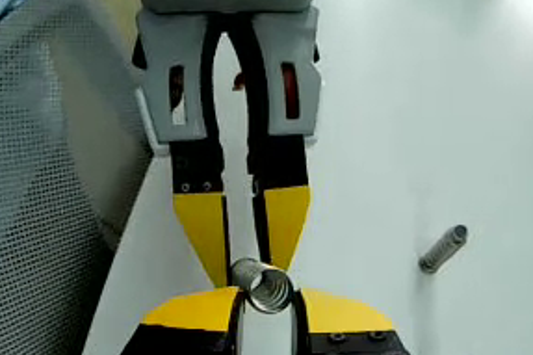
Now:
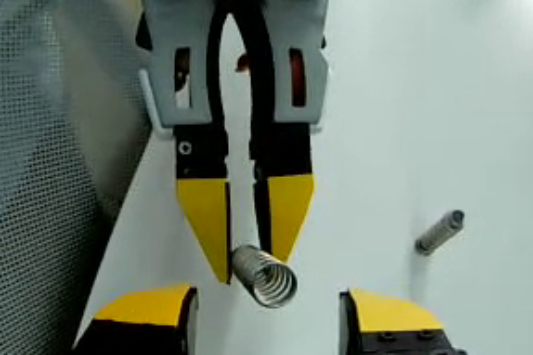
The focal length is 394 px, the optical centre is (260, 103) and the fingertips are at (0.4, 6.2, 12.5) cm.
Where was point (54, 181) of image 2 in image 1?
[55, 209]
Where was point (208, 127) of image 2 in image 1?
[204, 142]
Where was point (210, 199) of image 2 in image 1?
[208, 213]
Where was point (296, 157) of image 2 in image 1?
[291, 168]
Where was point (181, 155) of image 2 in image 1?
[177, 170]
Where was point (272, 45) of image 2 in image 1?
[264, 60]
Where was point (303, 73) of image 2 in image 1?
[296, 86]
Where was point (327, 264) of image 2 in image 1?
[329, 275]
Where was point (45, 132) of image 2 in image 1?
[44, 161]
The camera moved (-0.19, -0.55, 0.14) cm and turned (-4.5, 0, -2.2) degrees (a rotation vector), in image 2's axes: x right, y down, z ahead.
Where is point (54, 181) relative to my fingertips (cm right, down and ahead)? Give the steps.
Match in image 1: (55, 209)
Lens distortion: too large to triangulate
Depth ≈ 27.6 cm
Right of the camera ≈ -16.2 cm
Down from the camera ≈ 6.1 cm
Offset = (right, down, depth) - fingertips = (-16.2, 6.1, 27.6) - (0.4, 6.2, 12.5) = (-16.6, -0.1, 15.1) cm
Between the fingers? no
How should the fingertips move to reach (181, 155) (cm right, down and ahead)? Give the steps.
Match in image 1: (177, 170)
Lens distortion: too large to triangulate
Depth ≈ 15.5 cm
Right of the camera = (x - centre x) × depth / focal length = (181 - 260) × 15.5 / 394 = -3.1 cm
Down from the camera = (y - centre y) × depth / focal length = (155 - 103) × 15.5 / 394 = 2.0 cm
Offset = (right, down, depth) - fingertips = (-3.1, 2.0, 15.5) - (0.4, 6.2, 12.5) = (-3.5, -4.2, 3.0) cm
Between the fingers? no
